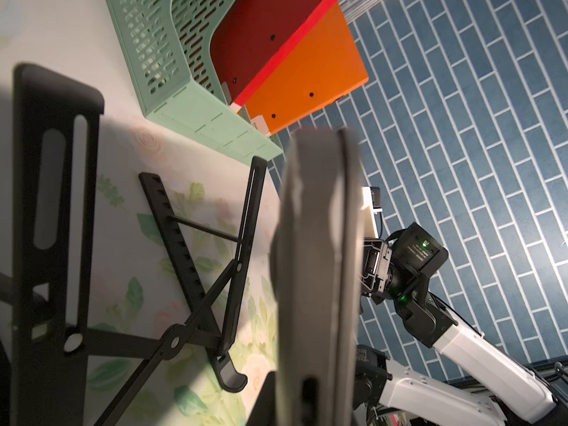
Is a black folding stand visible? Yes or no? Yes
